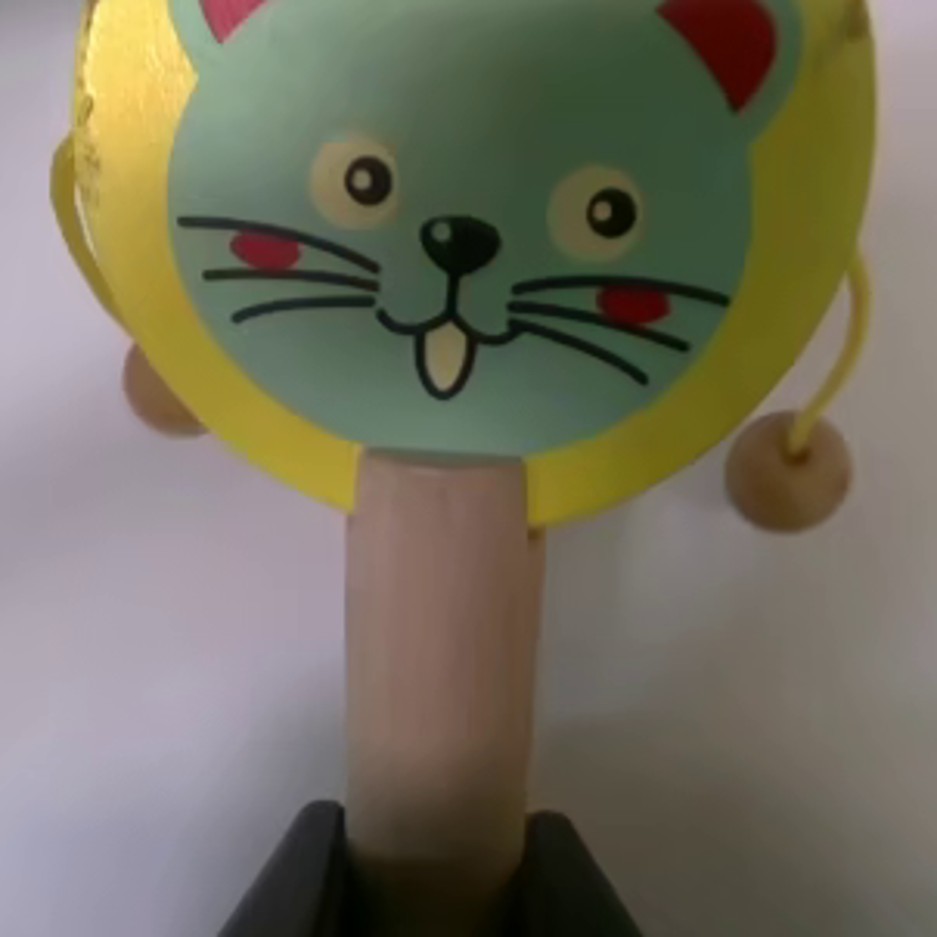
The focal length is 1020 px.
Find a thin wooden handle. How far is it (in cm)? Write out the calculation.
Pixel: (442, 578)
Edge pixels: (349, 755), (529, 755)
Size in the image = 529 - 349 = 180 px
True size ~ 1.5 cm
Distance from the camera = focal length * true size / size in the image = 1020 * 1.5 / 180 = 8.5 cm
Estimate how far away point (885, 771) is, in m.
0.112
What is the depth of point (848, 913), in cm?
10.8
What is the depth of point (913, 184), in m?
0.136
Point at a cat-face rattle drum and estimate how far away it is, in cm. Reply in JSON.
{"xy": [463, 172], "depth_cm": 7.4}
